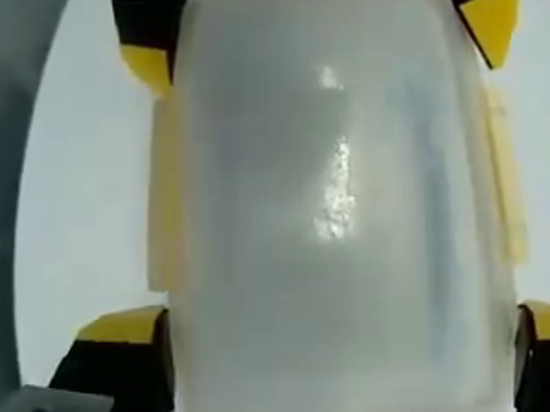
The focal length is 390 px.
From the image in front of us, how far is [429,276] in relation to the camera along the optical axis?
0.413 feet

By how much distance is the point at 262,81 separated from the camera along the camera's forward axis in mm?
141

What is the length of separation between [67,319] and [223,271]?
123 millimetres

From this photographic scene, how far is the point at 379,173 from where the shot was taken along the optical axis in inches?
5.28

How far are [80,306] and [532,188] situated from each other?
25.2cm

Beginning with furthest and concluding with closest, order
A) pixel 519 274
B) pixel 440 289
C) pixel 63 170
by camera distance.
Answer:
pixel 63 170 > pixel 519 274 > pixel 440 289

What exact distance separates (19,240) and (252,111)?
17.2cm

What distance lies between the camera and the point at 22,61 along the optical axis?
0.749ft

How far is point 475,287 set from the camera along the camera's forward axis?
12.1 cm

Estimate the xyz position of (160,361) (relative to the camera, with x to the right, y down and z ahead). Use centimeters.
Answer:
(-2.8, 3.8, 8.7)

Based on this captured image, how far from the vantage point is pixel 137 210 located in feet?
0.64

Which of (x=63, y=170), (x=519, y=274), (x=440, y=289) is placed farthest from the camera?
(x=63, y=170)

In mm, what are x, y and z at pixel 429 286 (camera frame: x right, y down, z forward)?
(51, 29, 125)

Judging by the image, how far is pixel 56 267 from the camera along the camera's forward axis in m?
0.20

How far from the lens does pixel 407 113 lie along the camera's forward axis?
0.13 meters

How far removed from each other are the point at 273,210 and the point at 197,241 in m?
0.03

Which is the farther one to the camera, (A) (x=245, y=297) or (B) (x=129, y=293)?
(B) (x=129, y=293)

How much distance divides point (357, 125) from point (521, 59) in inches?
5.40

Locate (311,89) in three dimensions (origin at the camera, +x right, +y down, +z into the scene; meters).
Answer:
(0.013, -0.043, 0.139)

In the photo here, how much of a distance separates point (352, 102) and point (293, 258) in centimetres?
6.0

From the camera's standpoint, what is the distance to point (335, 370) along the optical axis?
124mm

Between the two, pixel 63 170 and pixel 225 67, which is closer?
pixel 225 67

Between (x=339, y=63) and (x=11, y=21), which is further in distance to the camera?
(x=11, y=21)
